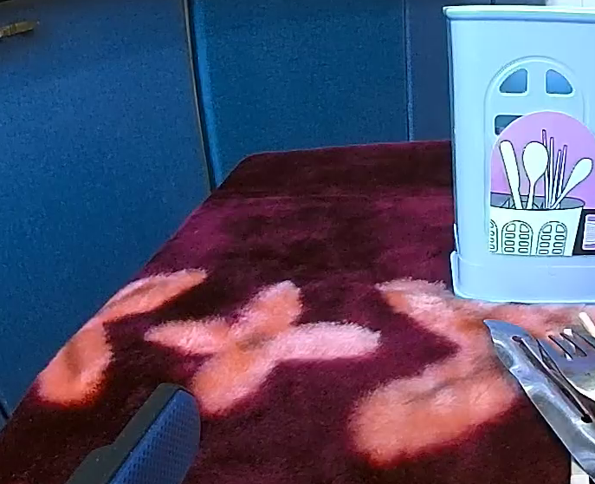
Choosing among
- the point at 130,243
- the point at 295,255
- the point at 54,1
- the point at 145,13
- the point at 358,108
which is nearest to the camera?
the point at 295,255

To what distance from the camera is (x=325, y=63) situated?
81.6cm

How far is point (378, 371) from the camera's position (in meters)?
0.208

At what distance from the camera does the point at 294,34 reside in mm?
753

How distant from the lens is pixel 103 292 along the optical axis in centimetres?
63.0

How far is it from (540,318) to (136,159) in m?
0.525

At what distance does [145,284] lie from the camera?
30.4cm

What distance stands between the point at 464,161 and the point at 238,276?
14.1 centimetres

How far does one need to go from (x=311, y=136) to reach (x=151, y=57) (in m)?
0.311

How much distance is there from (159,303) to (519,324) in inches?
7.21

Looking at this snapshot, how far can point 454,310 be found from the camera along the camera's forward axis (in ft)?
0.789

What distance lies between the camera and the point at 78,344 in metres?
0.247

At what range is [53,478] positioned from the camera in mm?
168

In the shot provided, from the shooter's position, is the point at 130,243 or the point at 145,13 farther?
the point at 130,243

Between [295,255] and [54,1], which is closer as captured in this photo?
[295,255]

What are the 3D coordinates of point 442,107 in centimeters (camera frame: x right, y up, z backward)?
(30.6, 29.4, -109.8)

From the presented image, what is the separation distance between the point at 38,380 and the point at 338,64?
73.1 centimetres

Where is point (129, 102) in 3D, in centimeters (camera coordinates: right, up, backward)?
(-20.6, 16.0, -59.8)

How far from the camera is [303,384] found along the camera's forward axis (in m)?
0.205

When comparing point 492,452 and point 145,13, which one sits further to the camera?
point 145,13

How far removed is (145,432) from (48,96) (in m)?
0.531

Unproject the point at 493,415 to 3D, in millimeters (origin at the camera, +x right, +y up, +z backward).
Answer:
(66, -62, -170)

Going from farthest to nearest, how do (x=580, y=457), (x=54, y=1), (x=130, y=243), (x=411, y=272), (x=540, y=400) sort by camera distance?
(x=130, y=243) > (x=54, y=1) > (x=411, y=272) > (x=540, y=400) > (x=580, y=457)
